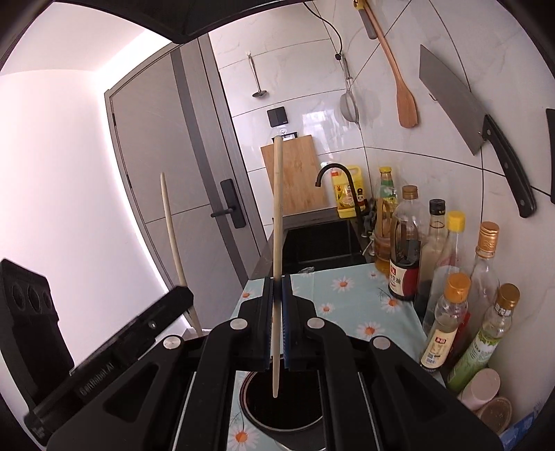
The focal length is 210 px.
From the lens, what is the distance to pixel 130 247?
1293 mm

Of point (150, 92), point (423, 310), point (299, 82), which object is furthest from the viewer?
point (150, 92)

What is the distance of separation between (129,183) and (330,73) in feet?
4.673

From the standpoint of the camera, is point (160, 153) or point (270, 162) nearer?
point (270, 162)

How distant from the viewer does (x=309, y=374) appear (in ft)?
0.669

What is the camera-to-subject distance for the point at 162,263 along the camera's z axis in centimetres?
143.9

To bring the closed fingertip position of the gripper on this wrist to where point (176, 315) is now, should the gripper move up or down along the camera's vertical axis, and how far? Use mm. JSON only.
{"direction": "down", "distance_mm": 20}

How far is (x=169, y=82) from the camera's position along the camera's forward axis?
36.31 inches

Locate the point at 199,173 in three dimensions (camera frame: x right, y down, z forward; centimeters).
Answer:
(-42.9, -32.0, 113.0)

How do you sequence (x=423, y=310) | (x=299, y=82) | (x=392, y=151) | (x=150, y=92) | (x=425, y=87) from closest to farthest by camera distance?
(x=425, y=87) < (x=423, y=310) < (x=392, y=151) < (x=299, y=82) < (x=150, y=92)

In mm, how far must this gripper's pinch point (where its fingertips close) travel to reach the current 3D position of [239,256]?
1194

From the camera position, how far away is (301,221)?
1.058 m

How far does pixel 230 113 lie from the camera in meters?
0.953

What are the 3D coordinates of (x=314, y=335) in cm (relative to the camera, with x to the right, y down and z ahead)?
(1.5, 3.9, 7.1)

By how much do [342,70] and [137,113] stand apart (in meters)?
1.240

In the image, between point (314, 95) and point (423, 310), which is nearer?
point (423, 310)

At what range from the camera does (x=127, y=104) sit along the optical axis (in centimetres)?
99.3

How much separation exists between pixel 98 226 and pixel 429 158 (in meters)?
1.644

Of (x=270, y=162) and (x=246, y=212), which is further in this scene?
(x=246, y=212)

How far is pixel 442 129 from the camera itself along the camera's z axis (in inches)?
10.09

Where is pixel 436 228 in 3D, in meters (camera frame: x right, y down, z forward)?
(0.281, -0.004, 0.293)

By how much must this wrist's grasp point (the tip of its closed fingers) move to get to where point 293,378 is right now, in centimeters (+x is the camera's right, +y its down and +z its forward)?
(2.1, 13.7, 7.6)

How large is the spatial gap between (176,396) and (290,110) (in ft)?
3.482

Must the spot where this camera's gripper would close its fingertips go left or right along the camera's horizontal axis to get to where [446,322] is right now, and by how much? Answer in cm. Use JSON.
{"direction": "right", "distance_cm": 22.9}

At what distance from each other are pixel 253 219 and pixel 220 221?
0.697ft

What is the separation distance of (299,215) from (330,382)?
3.431 ft

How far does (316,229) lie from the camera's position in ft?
3.334
